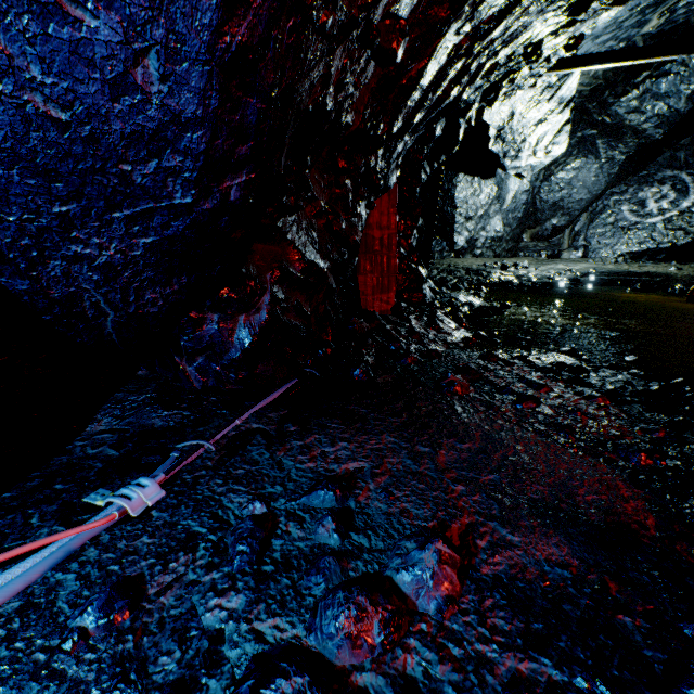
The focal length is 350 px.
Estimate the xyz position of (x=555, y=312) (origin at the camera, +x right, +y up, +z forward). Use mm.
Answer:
(3807, 623, 6328)

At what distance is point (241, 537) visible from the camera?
1.54 metres

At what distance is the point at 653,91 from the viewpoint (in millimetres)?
10773

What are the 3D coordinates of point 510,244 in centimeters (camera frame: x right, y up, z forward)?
(622, 391, 1323)

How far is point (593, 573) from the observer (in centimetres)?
141

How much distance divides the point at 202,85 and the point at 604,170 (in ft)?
49.3

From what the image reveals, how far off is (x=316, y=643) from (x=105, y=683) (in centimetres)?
66

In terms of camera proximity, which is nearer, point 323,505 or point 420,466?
point 323,505

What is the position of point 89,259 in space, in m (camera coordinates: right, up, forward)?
(-1.42, 0.48, 1.92)

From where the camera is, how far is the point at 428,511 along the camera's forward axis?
1.73 metres

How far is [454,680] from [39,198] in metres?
2.49

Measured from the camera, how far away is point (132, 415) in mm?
2684

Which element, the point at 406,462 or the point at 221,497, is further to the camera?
the point at 406,462

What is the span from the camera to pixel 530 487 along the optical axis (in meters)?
1.88

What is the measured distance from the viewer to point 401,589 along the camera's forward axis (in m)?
1.33

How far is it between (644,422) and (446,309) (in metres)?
3.52

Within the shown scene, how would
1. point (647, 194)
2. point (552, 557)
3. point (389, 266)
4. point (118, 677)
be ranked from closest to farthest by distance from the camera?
point (118, 677) < point (552, 557) < point (389, 266) < point (647, 194)

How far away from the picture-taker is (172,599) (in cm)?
136

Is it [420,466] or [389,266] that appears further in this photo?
[389,266]

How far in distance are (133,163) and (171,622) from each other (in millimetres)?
1876

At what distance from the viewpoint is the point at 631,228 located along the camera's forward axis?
38.5 feet

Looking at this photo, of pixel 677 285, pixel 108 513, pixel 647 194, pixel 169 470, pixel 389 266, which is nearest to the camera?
pixel 108 513

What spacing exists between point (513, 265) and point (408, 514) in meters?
10.5
